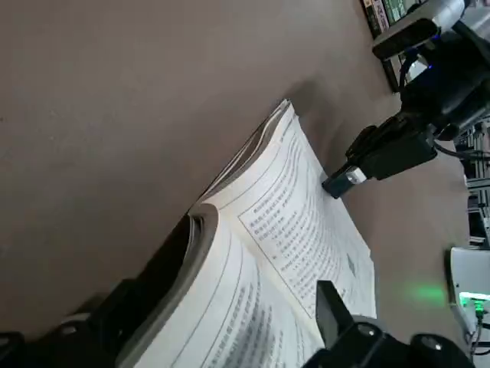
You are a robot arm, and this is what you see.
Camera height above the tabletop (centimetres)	16.4
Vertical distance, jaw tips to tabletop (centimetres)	4.5
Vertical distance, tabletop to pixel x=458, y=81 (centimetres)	13.9
